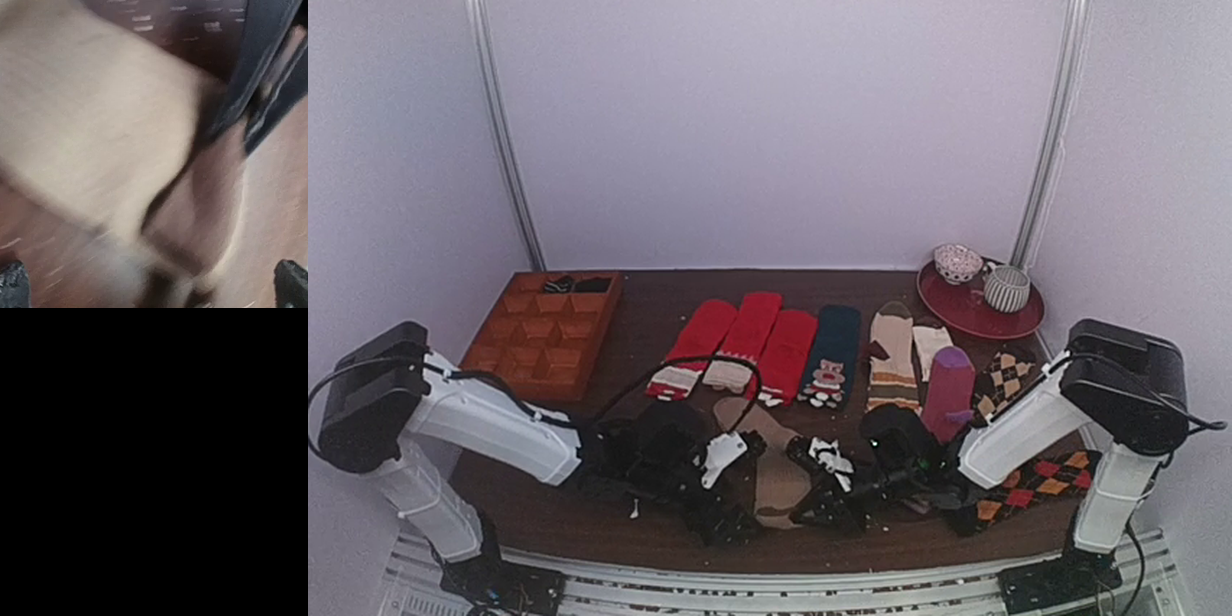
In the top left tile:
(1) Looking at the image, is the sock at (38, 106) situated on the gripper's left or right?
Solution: left
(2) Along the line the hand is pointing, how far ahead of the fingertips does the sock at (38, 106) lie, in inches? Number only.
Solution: 1.8
